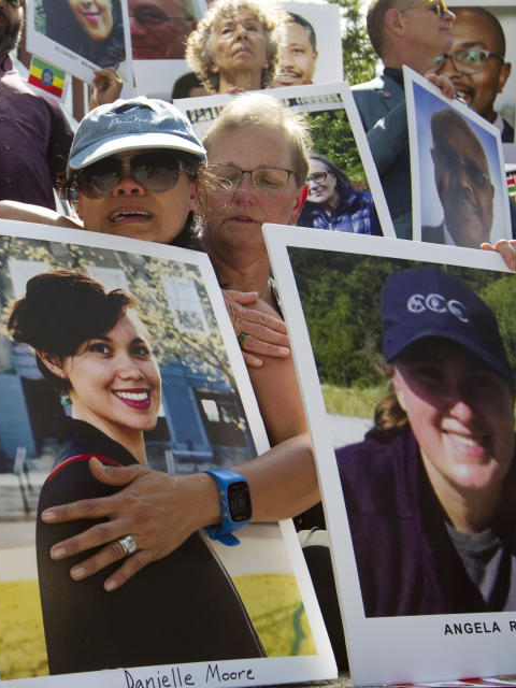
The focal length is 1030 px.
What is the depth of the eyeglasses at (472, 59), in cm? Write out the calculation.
Edge pixels: (433, 61), (505, 61)
Actual size: about 30.9 cm
Size in the image = 505 - 433 = 72 px
Depth = focal length * actual size / size in the image = 1030 * 30.9 / 72 = 442.0 cm
